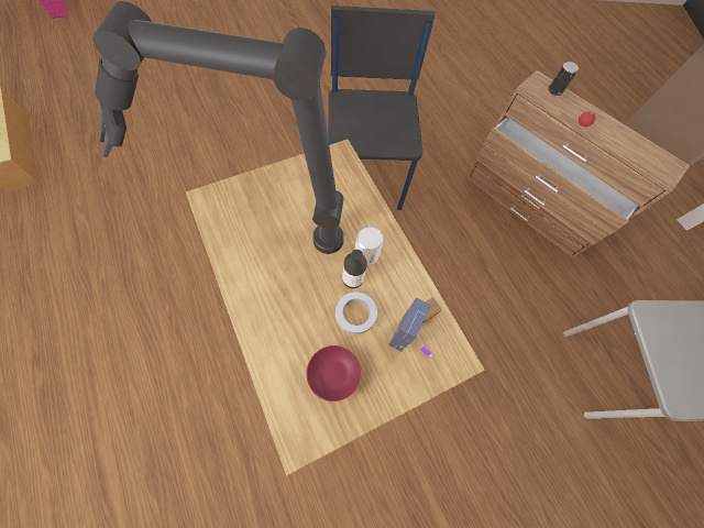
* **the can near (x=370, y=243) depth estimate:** 98.7 centimetres
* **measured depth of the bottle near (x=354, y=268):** 93.5 centimetres
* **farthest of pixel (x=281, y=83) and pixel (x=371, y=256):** pixel (x=371, y=256)
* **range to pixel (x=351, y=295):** 101.5 centimetres
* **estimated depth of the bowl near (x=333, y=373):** 94.6 centimetres
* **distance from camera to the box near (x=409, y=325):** 83.2 centimetres
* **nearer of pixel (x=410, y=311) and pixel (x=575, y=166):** pixel (x=410, y=311)
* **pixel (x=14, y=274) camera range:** 179.6 centimetres
